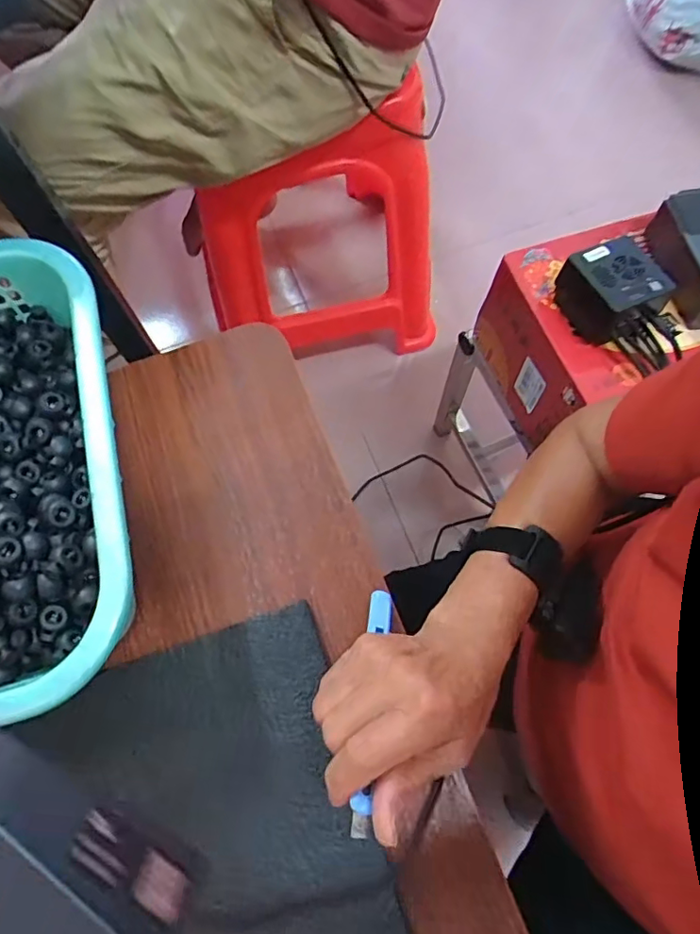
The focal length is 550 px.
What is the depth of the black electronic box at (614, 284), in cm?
52.8
